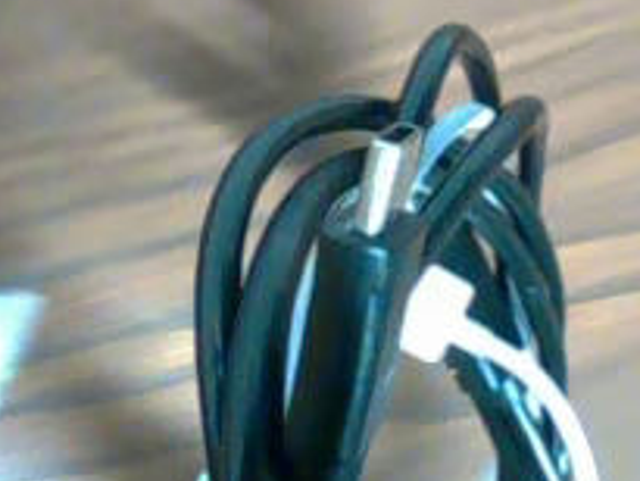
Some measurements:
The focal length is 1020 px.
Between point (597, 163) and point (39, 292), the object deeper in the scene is point (597, 163).
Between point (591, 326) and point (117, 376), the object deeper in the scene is point (591, 326).
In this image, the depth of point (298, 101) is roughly 23.5 centimetres.
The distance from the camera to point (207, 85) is 22.7 centimetres.
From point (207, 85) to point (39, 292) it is 5.9 centimetres.
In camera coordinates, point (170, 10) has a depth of 22.5 centimetres.
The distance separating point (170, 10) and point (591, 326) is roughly 13.1 centimetres.
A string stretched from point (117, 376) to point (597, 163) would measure 13.6 centimetres.
